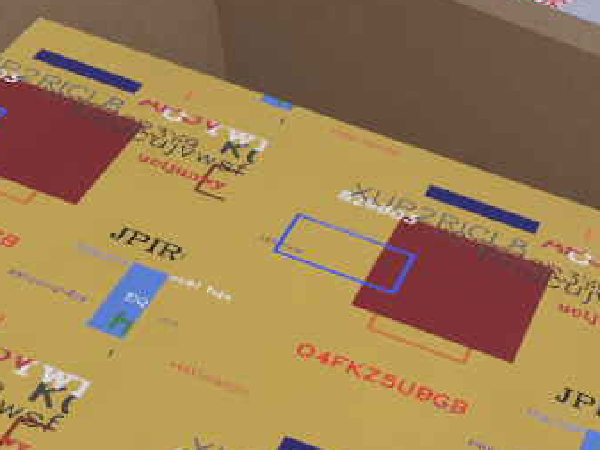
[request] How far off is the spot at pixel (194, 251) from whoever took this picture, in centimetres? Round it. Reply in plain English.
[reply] Looks like 36 cm.
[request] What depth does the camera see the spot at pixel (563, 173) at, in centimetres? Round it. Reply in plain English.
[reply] The camera is 45 cm from the spot at pixel (563, 173).
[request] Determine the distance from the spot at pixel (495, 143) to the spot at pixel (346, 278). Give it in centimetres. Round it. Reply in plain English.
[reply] Looks like 12 cm.
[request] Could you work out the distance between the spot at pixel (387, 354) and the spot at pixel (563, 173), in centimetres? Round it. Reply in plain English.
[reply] roughly 12 cm
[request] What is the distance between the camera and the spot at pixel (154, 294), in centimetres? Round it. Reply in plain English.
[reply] About 34 cm.
